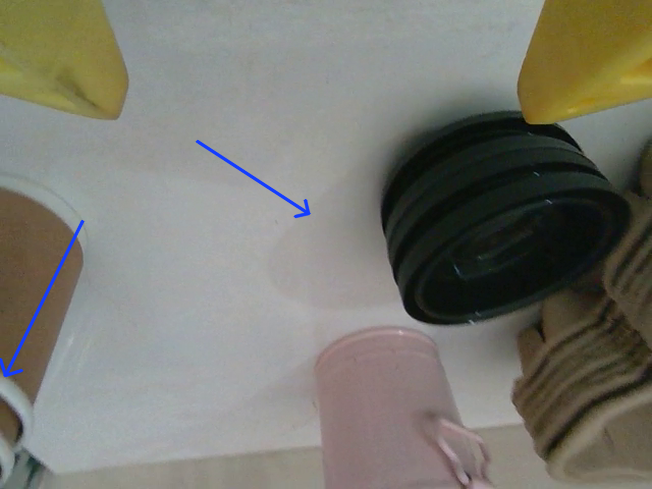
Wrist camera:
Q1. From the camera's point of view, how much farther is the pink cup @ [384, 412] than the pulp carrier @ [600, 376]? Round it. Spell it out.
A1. Three centimetres.

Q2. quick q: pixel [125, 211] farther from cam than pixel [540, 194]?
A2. Yep.

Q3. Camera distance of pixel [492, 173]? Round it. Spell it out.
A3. Thirteen centimetres.

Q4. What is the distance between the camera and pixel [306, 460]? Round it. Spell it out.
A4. Forty centimetres.

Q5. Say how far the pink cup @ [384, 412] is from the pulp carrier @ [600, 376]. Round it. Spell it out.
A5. Eleven centimetres.

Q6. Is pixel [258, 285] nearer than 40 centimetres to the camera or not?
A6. Yep.

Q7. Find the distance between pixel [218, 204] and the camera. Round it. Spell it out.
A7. Nineteen centimetres.

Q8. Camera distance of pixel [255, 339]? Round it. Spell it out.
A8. Twenty-six centimetres.

